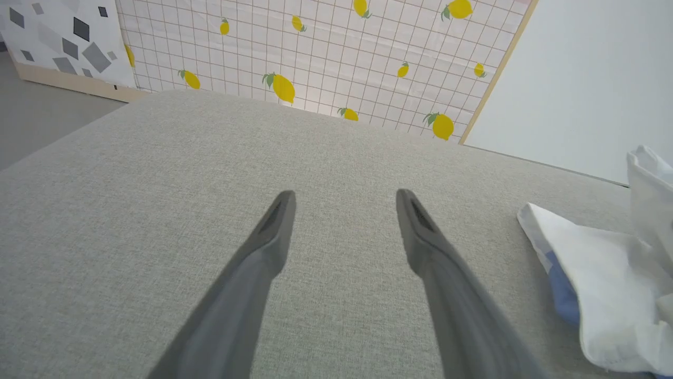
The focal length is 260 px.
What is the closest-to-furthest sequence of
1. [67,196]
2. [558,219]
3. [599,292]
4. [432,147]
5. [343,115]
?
[599,292]
[67,196]
[558,219]
[432,147]
[343,115]

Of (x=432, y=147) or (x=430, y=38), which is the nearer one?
(x=432, y=147)

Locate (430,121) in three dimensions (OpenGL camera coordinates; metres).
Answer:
(0.352, 0.217, -0.939)

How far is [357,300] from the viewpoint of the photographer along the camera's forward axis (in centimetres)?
19.3

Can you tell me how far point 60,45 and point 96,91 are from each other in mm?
189

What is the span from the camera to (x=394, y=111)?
93.6cm

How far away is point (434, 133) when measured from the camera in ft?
3.145

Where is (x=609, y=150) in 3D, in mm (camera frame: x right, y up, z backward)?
(1224, 134, -1085)

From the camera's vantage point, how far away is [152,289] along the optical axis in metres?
0.172

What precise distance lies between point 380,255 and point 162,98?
16.50 inches

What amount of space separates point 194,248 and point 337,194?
5.63 inches

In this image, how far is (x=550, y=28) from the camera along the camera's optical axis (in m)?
0.862

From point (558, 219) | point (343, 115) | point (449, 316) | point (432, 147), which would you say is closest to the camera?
point (449, 316)

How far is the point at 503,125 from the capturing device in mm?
1081

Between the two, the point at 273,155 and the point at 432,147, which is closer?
the point at 273,155

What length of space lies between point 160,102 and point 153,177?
205 millimetres

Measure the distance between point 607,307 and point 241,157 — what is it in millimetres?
357

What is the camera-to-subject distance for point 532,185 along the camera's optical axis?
1.222ft

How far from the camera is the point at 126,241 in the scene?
0.643ft

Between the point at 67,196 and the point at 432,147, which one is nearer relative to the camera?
the point at 67,196

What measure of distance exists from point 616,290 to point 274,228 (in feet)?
0.918

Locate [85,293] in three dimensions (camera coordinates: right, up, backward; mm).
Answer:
(-162, -74, -161)

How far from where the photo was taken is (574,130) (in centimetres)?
105.6
